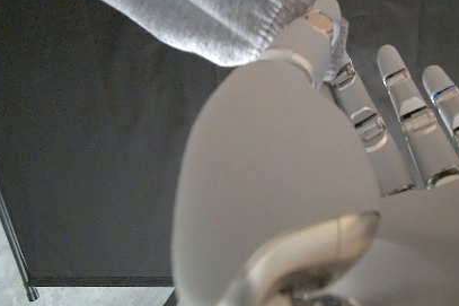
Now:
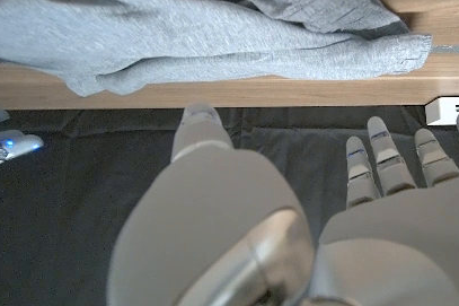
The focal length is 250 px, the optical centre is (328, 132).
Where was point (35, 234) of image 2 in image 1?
[86, 79]
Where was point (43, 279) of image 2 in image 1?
[106, 114]
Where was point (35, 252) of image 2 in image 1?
[92, 94]
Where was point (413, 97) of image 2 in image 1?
out of view
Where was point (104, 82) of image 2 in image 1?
out of view
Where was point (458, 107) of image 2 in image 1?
out of view
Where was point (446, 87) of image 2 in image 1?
out of view
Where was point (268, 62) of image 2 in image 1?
out of view
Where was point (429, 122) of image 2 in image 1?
out of view
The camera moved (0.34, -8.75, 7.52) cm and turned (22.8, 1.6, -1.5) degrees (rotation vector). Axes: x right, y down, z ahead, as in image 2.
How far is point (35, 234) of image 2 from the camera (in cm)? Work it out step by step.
Same point in image 1: (86, 79)
Lens distortion: small, but non-square pixels can throw off triangulation
Depth by eye ≈ 53.2 cm
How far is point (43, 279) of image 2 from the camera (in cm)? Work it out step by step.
Same point in image 1: (106, 114)
Lens distortion: small, but non-square pixels can throw off triangulation
Depth by eye ≈ 51.7 cm
